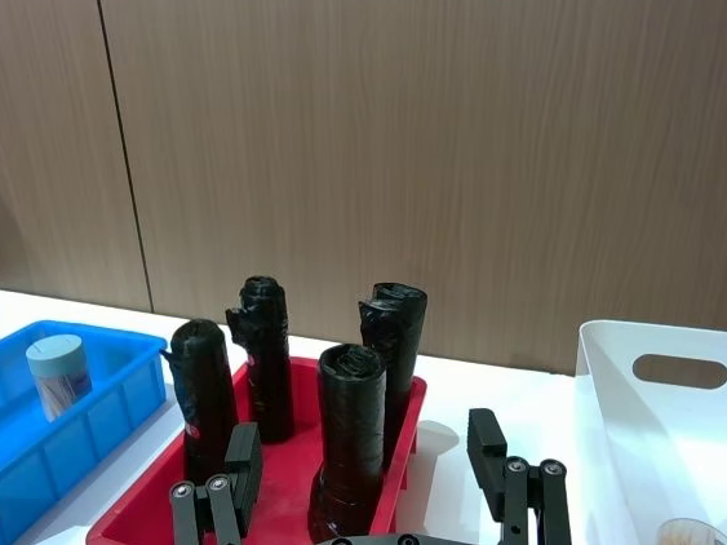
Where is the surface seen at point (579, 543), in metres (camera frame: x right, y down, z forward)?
(0.161, 0.203, 0.381)

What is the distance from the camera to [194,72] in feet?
1.986

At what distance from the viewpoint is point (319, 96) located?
57.0cm

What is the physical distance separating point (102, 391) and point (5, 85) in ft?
1.675

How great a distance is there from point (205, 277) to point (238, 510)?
60.3 cm

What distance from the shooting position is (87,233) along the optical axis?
0.738 m

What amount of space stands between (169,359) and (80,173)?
489 mm

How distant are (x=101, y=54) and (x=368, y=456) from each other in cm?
59.9

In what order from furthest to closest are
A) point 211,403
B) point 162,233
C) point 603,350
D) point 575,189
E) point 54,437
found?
1. point 162,233
2. point 575,189
3. point 603,350
4. point 54,437
5. point 211,403

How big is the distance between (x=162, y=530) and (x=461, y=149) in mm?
443

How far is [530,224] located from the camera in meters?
0.550

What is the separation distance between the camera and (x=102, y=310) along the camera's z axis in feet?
2.498

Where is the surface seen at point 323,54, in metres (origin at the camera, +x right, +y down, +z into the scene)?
(-0.044, -0.238, 0.553)

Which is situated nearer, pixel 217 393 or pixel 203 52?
pixel 217 393

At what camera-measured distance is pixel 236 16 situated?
22.32 inches

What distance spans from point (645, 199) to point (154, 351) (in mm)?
518

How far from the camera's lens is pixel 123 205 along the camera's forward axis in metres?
0.701

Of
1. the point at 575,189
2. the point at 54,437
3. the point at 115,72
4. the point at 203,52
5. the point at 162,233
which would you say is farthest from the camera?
the point at 162,233

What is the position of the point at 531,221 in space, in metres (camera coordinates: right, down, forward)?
(0.180, -0.055, 0.548)

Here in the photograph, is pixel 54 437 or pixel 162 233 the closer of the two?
pixel 54 437

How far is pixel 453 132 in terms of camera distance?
0.540m

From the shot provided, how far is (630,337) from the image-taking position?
471 millimetres
